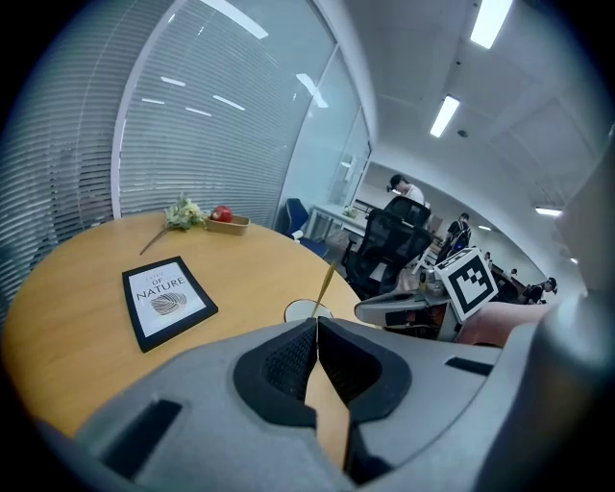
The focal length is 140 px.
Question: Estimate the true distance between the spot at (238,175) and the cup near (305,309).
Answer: 89.5 centimetres

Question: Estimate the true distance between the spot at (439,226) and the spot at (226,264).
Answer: 490.9 centimetres

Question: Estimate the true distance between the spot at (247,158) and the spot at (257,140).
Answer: 12.7 centimetres

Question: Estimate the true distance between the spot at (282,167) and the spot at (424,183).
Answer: 379.9 centimetres

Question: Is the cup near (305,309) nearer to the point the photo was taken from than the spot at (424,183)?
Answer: Yes

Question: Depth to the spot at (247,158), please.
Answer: 76.8 centimetres

